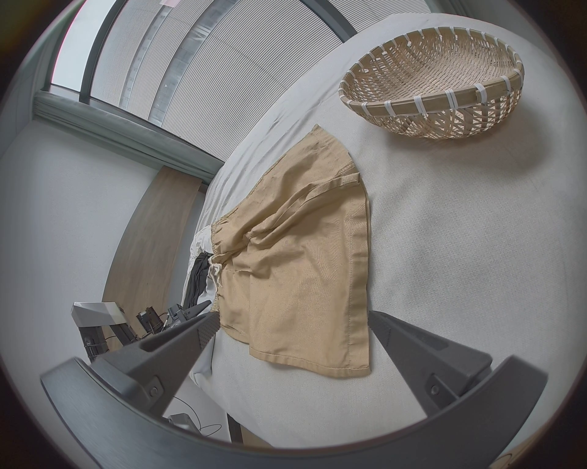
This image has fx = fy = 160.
Which is further into the scene, point (168, 194) or point (314, 133)? -> point (168, 194)
What's the range from the camera to point (179, 238), in cm? -> 96.8 centimetres
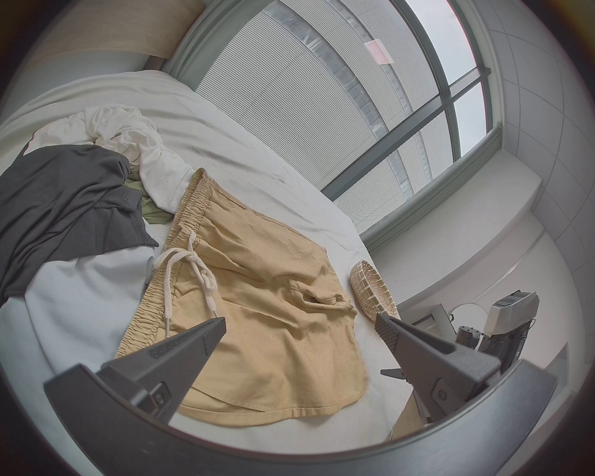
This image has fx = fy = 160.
Which is further into the scene, point (428, 178) or point (355, 341)? -> point (428, 178)
What's the range from the camera to point (257, 381), in cm? -> 15.4 centimetres
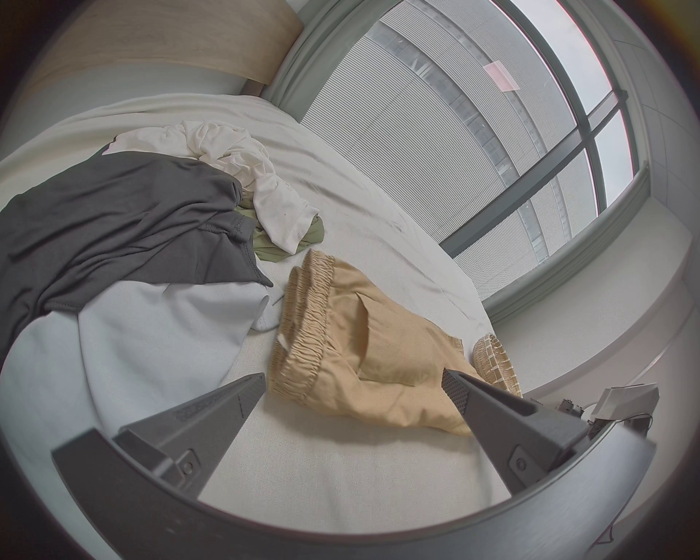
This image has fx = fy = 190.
Which is further into the scene, point (307, 373) or point (241, 170)? -> point (241, 170)
What's the range from the camera to point (454, 284), in cm? -> 80.9 centimetres
